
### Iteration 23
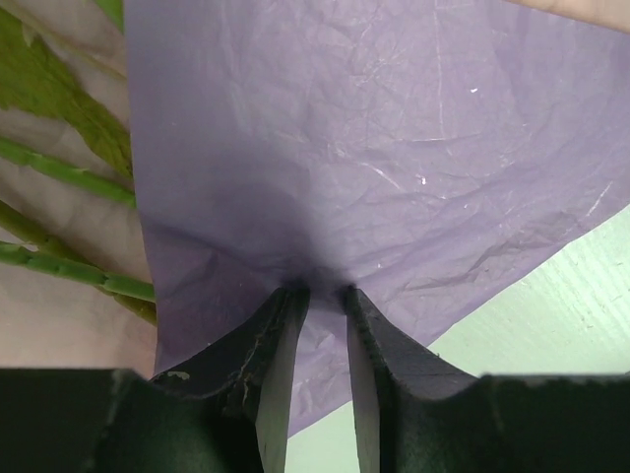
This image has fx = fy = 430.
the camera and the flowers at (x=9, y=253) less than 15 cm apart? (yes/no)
yes

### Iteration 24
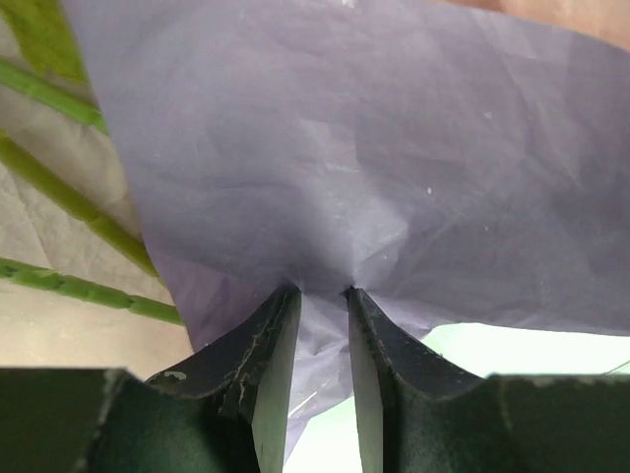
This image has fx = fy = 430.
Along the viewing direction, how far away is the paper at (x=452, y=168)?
13.1 cm
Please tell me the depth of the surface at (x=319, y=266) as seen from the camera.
14.0 cm

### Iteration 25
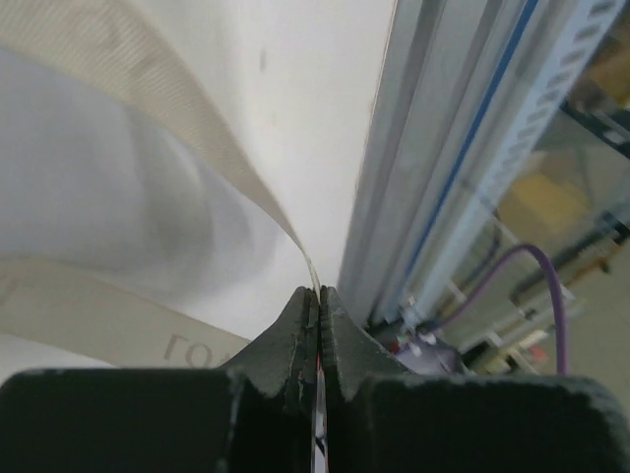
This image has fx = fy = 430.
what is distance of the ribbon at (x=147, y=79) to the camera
9.2 cm
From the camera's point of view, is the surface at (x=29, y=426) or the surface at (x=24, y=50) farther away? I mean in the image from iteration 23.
the surface at (x=24, y=50)
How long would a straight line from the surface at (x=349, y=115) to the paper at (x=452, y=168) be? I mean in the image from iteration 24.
3.9 cm
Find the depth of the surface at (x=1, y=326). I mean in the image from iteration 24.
14.2 cm
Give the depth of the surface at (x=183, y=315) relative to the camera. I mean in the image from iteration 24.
14.6 cm
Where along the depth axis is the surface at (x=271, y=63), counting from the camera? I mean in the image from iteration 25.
11.1 cm
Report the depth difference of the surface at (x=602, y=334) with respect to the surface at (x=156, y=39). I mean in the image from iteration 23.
11.6 cm
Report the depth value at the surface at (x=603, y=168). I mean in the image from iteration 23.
14.3 cm
